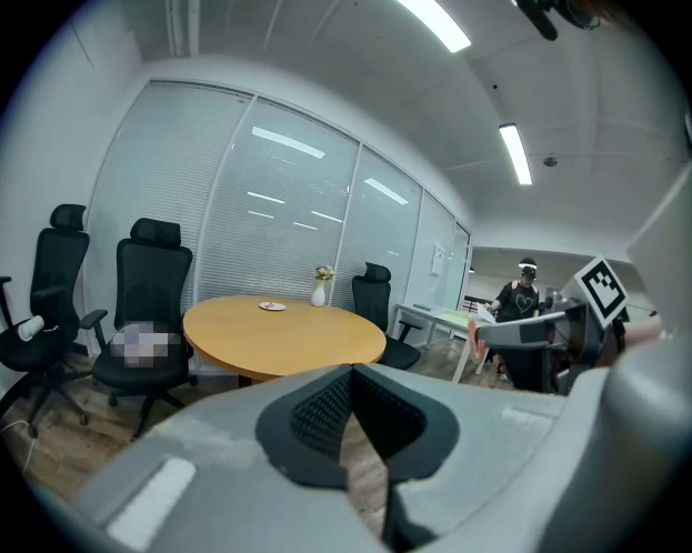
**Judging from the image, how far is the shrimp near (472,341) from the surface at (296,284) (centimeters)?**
Approximately 130.7 centimeters.

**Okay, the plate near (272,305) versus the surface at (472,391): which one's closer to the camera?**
The surface at (472,391).

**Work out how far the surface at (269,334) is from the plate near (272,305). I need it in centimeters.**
Approximately 37.4 centimeters.

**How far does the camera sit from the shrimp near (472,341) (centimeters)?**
Approximately 17.1 centimeters.

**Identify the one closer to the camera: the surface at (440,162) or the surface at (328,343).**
The surface at (328,343).

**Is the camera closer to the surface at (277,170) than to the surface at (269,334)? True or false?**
False.

